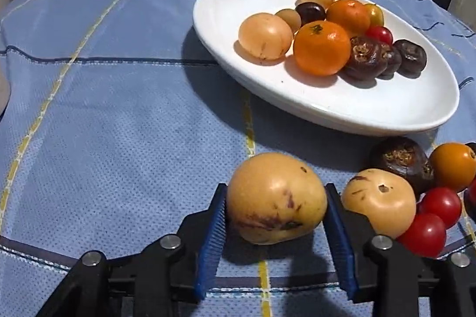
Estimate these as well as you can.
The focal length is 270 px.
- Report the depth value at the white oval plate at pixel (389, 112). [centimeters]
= 20.3
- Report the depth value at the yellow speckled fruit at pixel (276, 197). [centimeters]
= 9.5
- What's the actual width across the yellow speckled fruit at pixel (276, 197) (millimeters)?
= 39
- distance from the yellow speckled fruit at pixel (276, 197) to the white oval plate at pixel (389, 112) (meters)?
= 0.147
